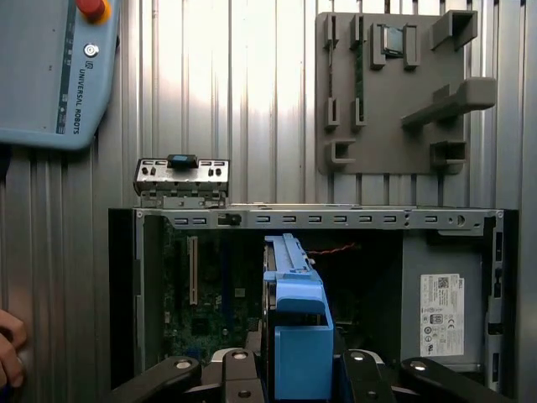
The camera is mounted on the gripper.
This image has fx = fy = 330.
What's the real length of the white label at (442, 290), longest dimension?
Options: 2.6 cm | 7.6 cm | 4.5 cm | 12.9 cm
7.6 cm
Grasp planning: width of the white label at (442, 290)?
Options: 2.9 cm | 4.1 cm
4.1 cm
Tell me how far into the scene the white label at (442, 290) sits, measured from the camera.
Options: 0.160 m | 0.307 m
0.307 m
